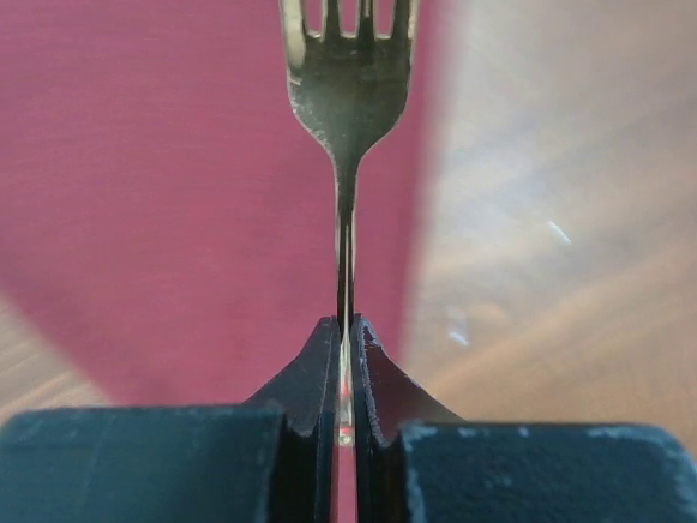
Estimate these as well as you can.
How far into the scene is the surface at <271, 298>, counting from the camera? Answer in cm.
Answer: Roughly 30.0 cm.
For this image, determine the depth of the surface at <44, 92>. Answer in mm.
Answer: Roughly 270 mm.
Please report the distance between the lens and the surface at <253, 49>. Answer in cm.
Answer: Roughly 25.5 cm.
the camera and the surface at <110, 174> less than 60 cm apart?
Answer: Yes.
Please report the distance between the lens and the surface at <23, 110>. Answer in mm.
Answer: Roughly 274 mm.
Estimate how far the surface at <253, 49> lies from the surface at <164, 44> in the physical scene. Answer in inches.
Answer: Roughly 1.9 in.
